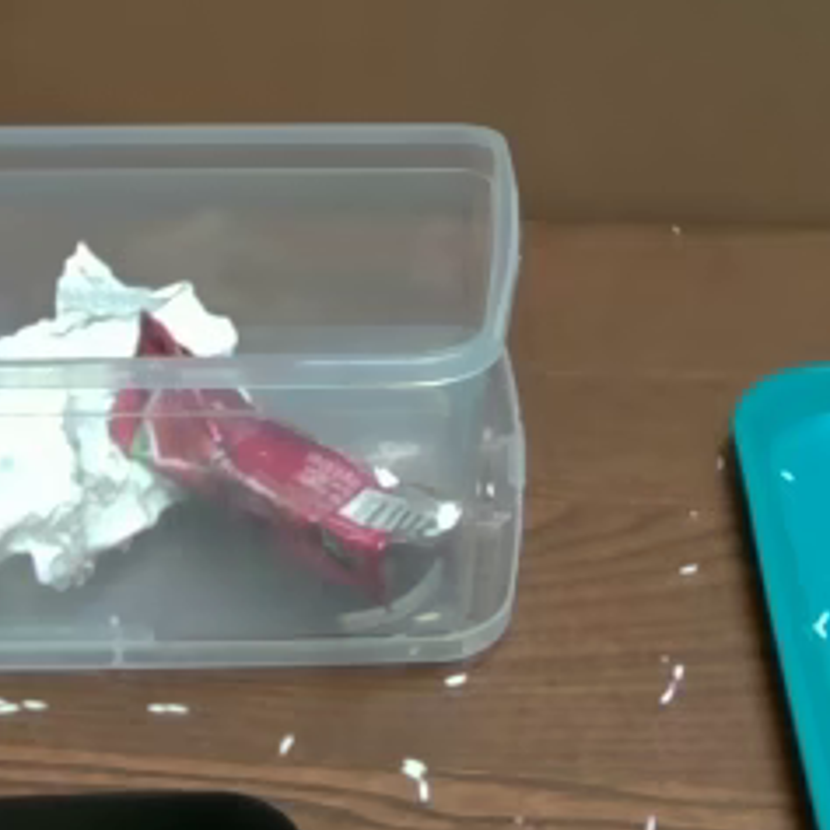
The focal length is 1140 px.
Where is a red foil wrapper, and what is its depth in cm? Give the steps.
Location: (365, 530)
Endpoints: (116, 398), (434, 562)
Apparent span = sqrt((434 - 116)^2 + (562 - 398)^2) = 358 px
Physical span ≈ 9.9 cm
Distance = focal length * physical span / apparent span = 1140 * 9.9 / 358 = 31.5 cm
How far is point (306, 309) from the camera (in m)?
0.479
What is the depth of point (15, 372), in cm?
28.3
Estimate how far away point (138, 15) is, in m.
0.598
